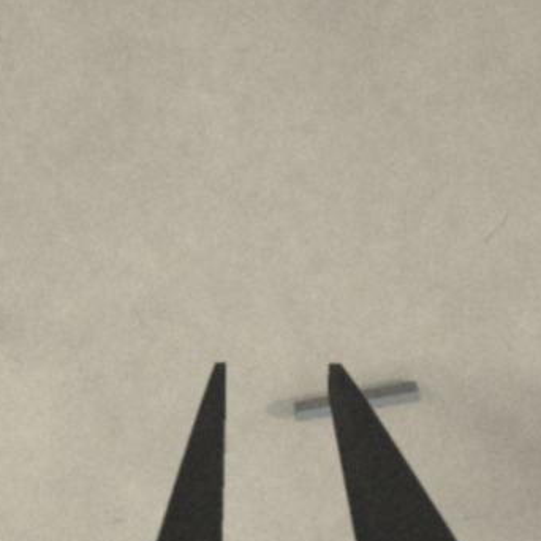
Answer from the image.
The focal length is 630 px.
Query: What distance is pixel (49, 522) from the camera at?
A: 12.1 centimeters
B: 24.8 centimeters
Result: B
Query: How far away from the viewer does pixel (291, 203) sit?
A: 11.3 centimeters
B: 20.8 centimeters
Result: B
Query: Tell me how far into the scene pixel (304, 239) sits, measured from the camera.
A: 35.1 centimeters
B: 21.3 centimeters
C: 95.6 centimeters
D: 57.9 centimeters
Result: B
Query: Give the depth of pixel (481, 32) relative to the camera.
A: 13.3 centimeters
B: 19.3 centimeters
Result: B
